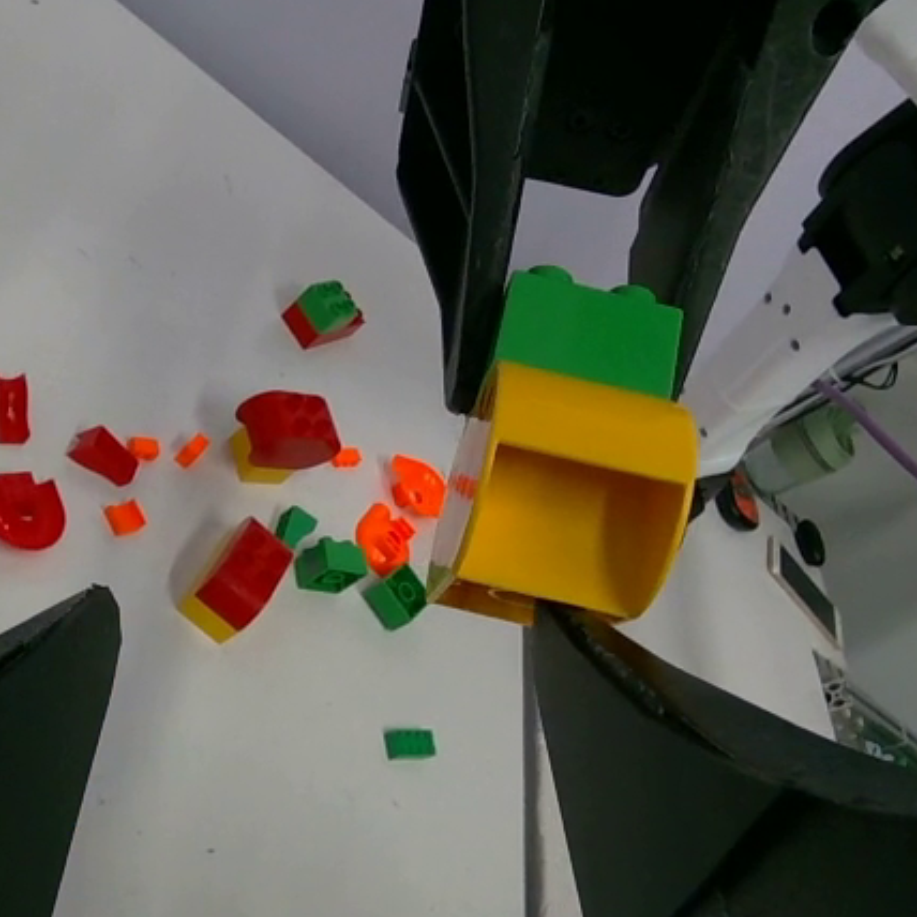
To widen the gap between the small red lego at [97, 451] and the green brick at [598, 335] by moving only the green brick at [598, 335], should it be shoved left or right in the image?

right

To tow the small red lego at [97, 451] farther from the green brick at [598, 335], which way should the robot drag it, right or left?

left

